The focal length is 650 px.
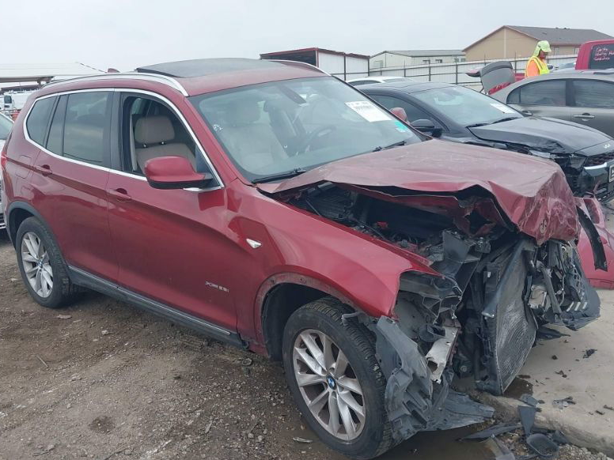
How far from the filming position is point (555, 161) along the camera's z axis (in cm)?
678

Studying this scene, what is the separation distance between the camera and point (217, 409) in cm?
380

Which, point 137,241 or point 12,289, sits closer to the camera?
point 137,241

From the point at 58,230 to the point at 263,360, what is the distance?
1954mm

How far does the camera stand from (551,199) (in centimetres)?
349

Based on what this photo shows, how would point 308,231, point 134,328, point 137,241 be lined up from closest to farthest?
point 308,231, point 137,241, point 134,328

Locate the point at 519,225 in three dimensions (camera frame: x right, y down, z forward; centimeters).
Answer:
(102, -2, 321)

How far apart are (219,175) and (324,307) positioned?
40.0 inches

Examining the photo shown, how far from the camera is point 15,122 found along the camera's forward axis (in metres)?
5.69

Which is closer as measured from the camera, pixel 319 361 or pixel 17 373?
pixel 319 361

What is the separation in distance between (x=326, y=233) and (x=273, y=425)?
3.81 ft

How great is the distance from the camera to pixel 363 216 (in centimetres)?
358

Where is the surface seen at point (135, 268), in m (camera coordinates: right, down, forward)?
(-1.14, 0.26, 4.32)

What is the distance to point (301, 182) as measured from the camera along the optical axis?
11.3ft

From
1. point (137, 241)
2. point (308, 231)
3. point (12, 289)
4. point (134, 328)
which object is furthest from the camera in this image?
point (12, 289)

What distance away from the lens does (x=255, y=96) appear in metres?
4.25

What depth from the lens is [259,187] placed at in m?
3.56

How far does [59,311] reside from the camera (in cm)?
549

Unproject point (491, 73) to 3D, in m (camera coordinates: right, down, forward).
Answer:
(3.49, -2.96, 12.53)

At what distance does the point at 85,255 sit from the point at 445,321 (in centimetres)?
282

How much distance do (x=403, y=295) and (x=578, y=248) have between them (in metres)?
2.57

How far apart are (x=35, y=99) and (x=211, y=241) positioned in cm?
278
